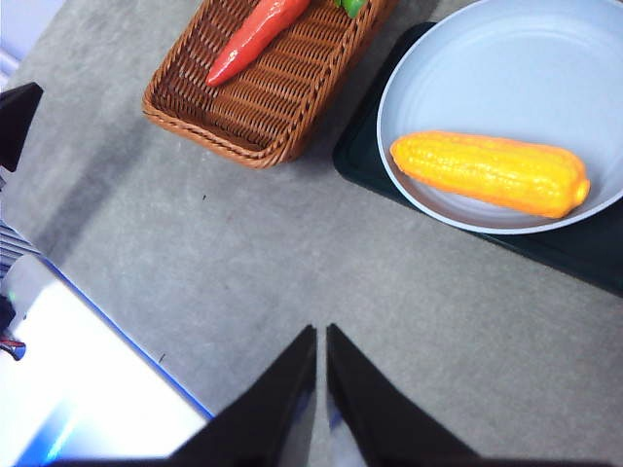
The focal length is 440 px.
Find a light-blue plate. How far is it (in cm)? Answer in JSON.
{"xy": [506, 68], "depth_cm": 35.3}
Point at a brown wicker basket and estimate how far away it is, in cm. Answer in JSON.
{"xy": [263, 107], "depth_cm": 43.7}
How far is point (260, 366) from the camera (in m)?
0.36
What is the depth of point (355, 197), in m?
0.38
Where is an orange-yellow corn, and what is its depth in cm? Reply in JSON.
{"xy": [490, 172], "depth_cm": 29.0}
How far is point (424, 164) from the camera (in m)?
0.32
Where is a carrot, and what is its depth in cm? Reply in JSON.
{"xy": [255, 37], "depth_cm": 44.0}
